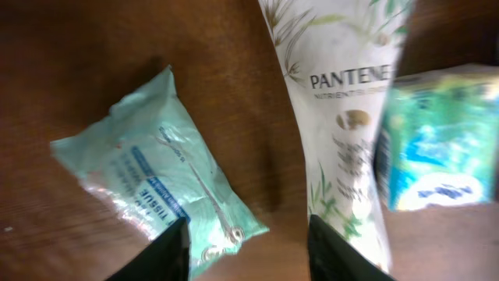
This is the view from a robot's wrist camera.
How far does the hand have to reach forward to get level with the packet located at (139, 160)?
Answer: 0.040 metres
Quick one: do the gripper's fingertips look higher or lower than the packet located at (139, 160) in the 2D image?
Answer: lower
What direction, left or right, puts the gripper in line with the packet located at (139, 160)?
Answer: left
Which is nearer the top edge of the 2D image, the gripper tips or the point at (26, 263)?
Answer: the gripper tips
